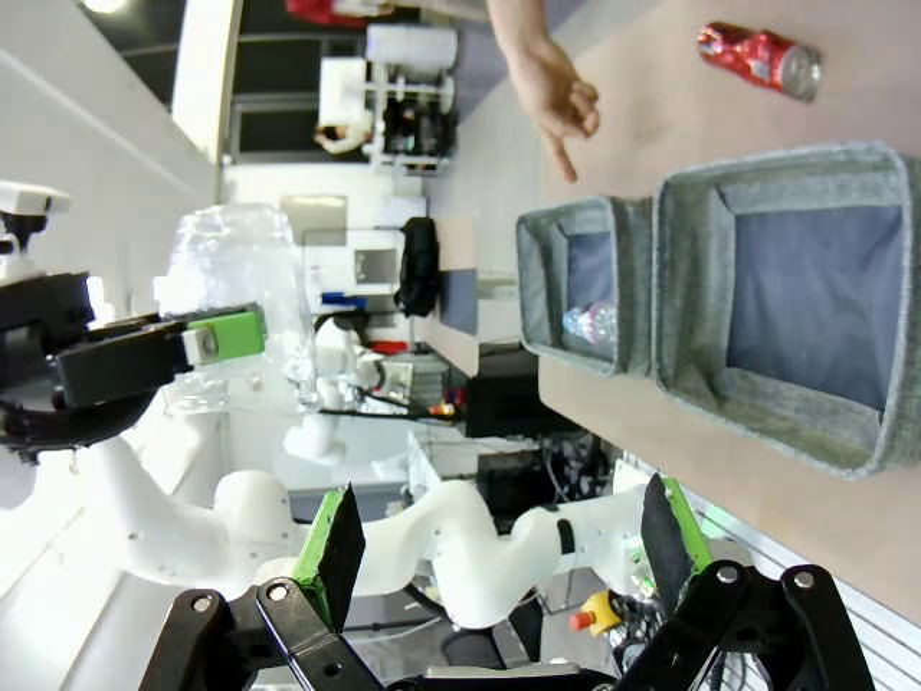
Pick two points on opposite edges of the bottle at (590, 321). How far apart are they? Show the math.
Real span ≈ 5.0 cm
Edge pixels: (590, 305), (590, 343)
Span in the image = 343 - 305 = 38 px
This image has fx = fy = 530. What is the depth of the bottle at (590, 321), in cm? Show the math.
Depth = focal length * real span / span in the image = 530 * 5.0 / 38 = 69.7 cm
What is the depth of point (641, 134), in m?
0.619
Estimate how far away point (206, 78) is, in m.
4.799
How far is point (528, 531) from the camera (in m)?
0.768
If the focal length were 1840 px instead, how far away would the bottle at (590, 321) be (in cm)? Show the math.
Depth = focal length * real span / span in the image = 1840 * 5.0 / 38 = 242.1 cm
